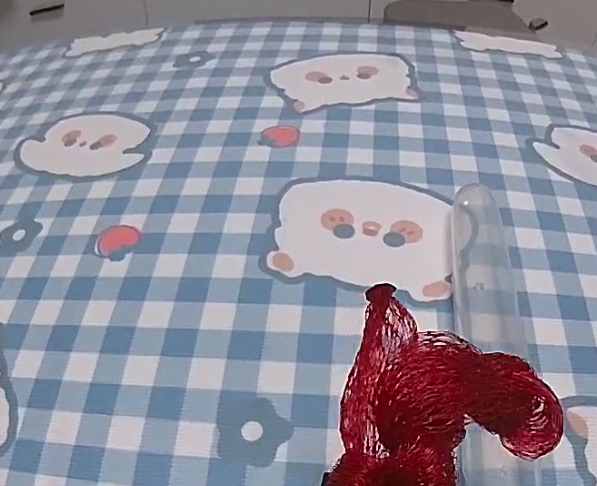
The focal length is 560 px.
The surface at x=566, y=184 sits 0.303m from the camera.
The blue checked tablecloth at pixel x=165, y=344 lies at roughly 0.239m from the camera.
In this image, the surface at x=74, y=105 is behind the surface at x=383, y=448 by roughly 0.298m.
Looking through the camera, the surface at x=187, y=359 is about 0.232m away.
The surface at x=566, y=184 and the blue checked tablecloth at pixel x=165, y=344 are 0.238m apart.
Of the surface at x=54, y=271 and the surface at x=174, y=427, the more remote from the camera is the surface at x=54, y=271.
